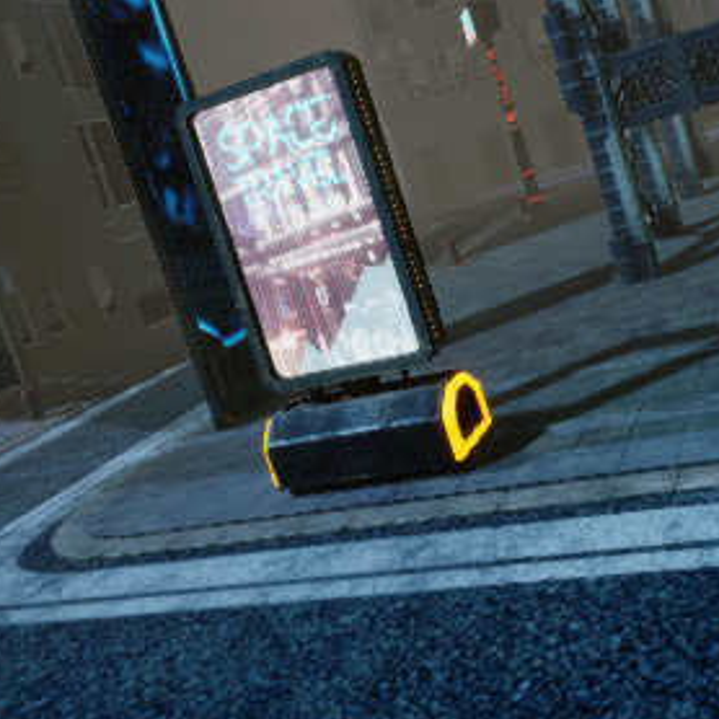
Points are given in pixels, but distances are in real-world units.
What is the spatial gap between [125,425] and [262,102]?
42998mm

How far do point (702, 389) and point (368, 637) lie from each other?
3216mm

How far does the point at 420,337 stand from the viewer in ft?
21.5

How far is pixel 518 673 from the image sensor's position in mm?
4236

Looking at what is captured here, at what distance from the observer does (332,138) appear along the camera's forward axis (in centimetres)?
5652

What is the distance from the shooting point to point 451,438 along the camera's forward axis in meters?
6.54

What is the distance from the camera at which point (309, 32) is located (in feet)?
185

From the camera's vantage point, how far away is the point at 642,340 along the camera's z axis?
26.5 ft

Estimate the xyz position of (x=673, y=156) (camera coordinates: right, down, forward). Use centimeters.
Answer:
(618, -398, 1508)

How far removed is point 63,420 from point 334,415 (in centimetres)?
925

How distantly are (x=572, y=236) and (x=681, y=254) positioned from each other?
4675mm

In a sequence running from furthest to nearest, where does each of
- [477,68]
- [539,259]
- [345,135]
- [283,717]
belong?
[345,135]
[477,68]
[539,259]
[283,717]

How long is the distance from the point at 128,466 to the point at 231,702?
6.01m

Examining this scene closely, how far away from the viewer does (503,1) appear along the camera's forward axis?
30.5 meters

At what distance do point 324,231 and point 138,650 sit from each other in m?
38.1

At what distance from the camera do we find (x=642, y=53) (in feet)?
30.4

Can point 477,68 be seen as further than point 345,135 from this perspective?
No

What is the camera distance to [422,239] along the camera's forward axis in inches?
959

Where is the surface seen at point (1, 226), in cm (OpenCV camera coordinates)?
(-796, -326, 2021)

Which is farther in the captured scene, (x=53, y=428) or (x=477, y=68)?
(x=477, y=68)

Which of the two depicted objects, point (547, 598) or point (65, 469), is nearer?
point (547, 598)

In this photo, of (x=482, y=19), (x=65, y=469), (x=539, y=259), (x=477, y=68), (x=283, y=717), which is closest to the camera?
(x=283, y=717)

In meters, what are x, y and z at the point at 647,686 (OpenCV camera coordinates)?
(1.29, 1.39, 3.78)
